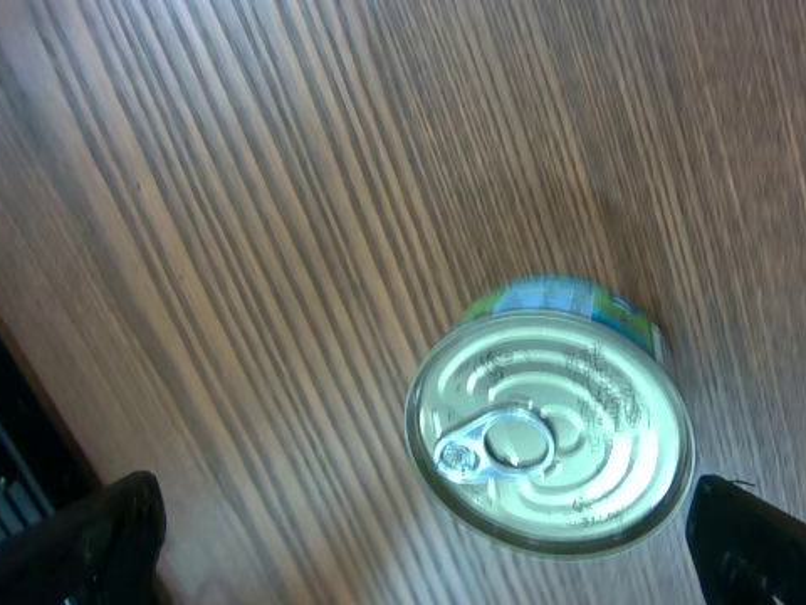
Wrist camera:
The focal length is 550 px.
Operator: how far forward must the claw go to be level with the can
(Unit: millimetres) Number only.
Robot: 40
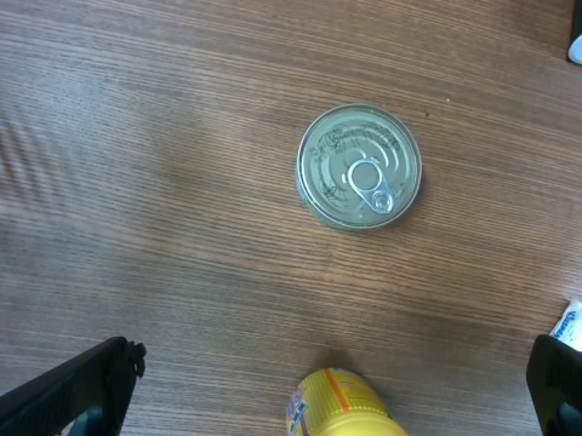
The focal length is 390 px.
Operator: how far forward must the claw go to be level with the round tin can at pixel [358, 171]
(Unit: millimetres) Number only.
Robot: 153
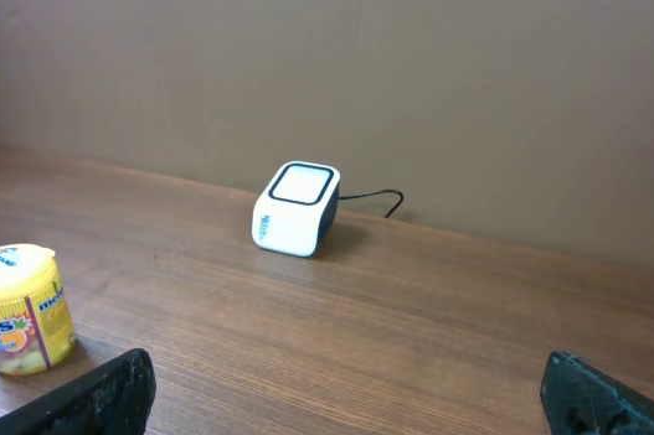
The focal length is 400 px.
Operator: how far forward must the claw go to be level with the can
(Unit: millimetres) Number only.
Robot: 172
